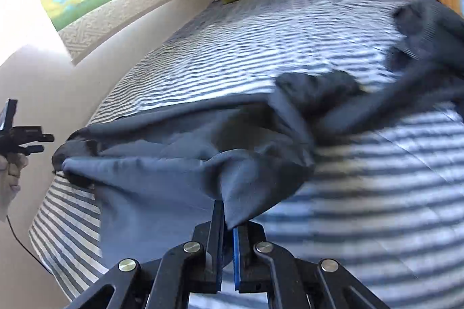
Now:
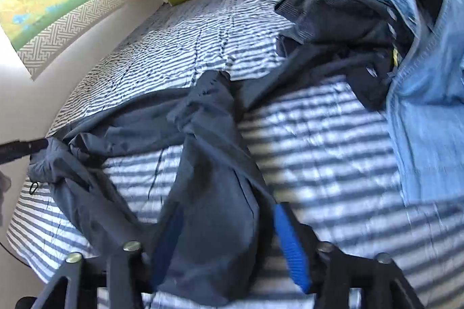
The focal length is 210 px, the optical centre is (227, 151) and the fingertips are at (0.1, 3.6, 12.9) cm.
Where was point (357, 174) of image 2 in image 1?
out of view
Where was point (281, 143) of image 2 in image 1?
[417, 173]
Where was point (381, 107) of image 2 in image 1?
out of view
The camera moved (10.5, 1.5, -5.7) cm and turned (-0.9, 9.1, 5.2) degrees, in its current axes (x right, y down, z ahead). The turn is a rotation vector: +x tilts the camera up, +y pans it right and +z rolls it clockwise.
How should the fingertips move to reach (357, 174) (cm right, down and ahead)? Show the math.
In image 1: out of view, so can't triangulate
Depth by eye ≈ 17.4 cm
Right of the camera ≈ 12.5 cm
Down from the camera ≈ 2.2 cm
Offset = (right, down, depth) − fingertips = (12.5, 2.2, 17.4) − (0.1, 3.6, 12.9) = (12.4, -1.4, 4.5) cm
Between the fingers? no
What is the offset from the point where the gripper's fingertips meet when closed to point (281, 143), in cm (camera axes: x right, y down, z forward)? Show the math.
In image 1: (417, 173)
Lens distortion: too large to triangulate
Depth by eye ≈ 22.7 cm
Right of the camera = (x − centre x) × depth ÷ focal length = (281 − 227) × 22.7 ÷ 210 = 5.8 cm
Down from the camera = (y − centre y) × depth ÷ focal length = (143 − 151) × 22.7 ÷ 210 = -0.9 cm
Offset = (right, down, depth) − fingertips = (5.8, -0.9, 22.7) − (0.1, 3.6, 12.9) = (5.7, -4.5, 9.8) cm
Between the fingers? no
